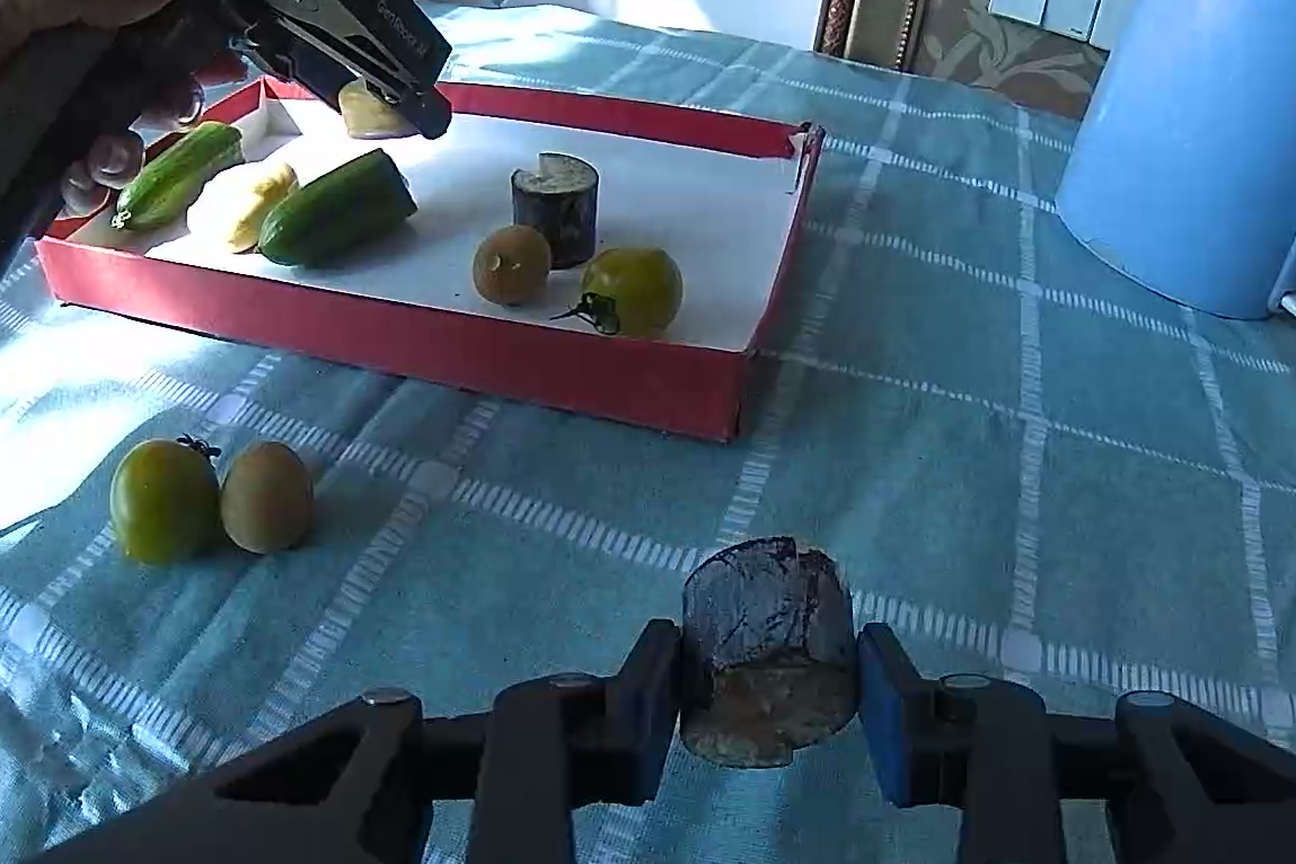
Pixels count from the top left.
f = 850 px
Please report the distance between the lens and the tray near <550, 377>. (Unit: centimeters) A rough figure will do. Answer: About 26 cm
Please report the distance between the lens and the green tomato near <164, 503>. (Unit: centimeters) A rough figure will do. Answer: About 19 cm
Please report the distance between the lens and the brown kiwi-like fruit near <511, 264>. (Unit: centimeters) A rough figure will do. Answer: About 29 cm
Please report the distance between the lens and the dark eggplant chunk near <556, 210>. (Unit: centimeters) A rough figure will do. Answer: About 31 cm
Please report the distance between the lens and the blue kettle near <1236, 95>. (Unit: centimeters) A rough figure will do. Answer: About 34 cm
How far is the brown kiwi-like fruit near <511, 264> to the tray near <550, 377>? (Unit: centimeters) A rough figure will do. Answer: About 6 cm
